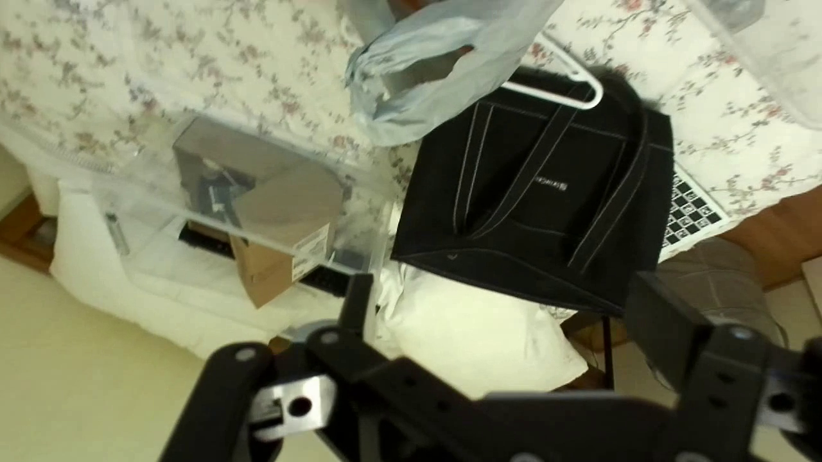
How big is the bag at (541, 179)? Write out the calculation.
Actual size ~ 42.0 cm
Opposite edges: (420, 149), (668, 211)
Size in the image = sqrt((668 - 420)**2 + (211 - 149)**2) = 256 px
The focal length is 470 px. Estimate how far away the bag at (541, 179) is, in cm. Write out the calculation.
Depth = focal length * actual size / size in the image = 470 * 42.0 / 256 = 77.1 cm
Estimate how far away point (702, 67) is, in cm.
70.3
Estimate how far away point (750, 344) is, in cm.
11.2
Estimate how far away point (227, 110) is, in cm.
97.5
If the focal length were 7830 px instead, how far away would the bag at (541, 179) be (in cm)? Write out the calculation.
Depth = focal length * actual size / size in the image = 7830 * 42.0 / 256 = 1284.6 cm
